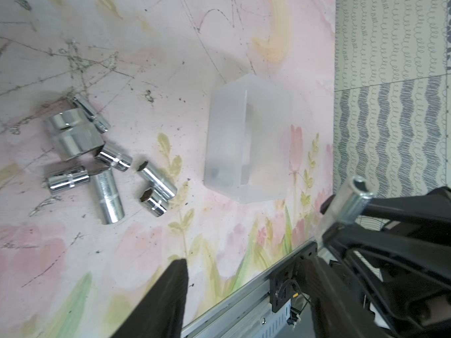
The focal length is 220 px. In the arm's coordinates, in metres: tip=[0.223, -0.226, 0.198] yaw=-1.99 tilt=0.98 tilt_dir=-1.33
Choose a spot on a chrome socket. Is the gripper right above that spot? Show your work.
Chrome socket: pixel (71, 177)
Where the gripper would land: (108, 214)
Error right in the picture ≈ -0.028 m
Error up in the picture ≈ 0.033 m
Picture right, in the arm's axes = (cos(yaw), sin(yaw)) = (cos(-1.99), sin(-1.99)) = (-0.407, -0.913)
Picture up, in the arm's axes = (-sin(yaw), cos(yaw)) = (0.913, -0.407)
Move = error right × picture right + error up × picture up = -0.028 × (-0.407, -0.913) + 0.033 × (0.913, -0.407) = (0.042, 0.012) m
Target = tip + move = (0.223, -0.226) + (0.042, 0.012) = (0.265, -0.214) m
Distance to move = √(0.042² + 0.012²) = 0.044 m
Lined up (within 0.02 m)? 0.044 ≥ 0.02, so no
